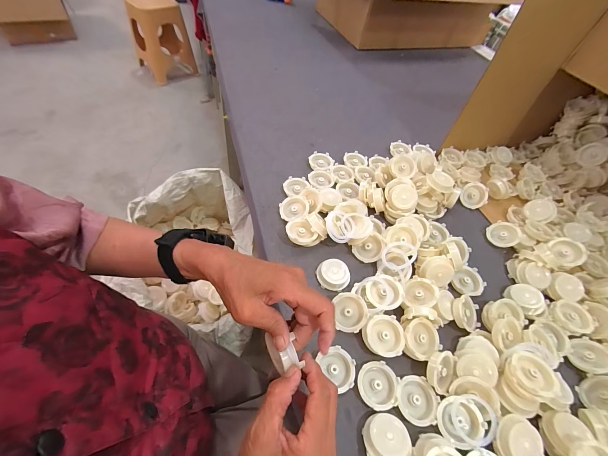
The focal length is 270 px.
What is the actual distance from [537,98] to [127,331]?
0.96 metres

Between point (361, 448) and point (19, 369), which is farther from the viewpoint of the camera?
point (361, 448)

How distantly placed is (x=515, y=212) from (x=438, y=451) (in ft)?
1.78

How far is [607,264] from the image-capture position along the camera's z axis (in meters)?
0.56

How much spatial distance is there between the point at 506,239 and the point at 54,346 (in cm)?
70.6

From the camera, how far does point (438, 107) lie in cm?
91.1

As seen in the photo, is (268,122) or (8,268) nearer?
(8,268)

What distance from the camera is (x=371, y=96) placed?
3.062 feet

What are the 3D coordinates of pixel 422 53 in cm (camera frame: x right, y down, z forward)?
(51.6, -76.1, 118.5)

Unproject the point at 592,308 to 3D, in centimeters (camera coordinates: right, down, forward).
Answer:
(50.3, 14.1, 47.6)

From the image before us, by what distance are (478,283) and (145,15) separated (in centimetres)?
246.5

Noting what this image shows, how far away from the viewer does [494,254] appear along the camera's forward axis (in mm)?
567

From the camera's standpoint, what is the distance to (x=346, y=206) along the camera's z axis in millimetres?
523

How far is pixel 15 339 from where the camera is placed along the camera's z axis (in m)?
0.17

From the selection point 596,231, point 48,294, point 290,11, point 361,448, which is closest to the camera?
point 48,294

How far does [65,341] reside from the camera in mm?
202

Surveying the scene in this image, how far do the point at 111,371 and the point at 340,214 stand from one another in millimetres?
392

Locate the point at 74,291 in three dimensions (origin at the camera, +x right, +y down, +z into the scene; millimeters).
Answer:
(-190, 53, 225)

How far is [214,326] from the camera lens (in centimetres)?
66.0

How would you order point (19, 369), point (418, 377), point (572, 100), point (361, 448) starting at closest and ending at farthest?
point (19, 369) → point (361, 448) → point (418, 377) → point (572, 100)

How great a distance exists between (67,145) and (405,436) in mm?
2028

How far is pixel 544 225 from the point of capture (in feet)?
1.91

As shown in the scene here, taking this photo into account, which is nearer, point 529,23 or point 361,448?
point 361,448
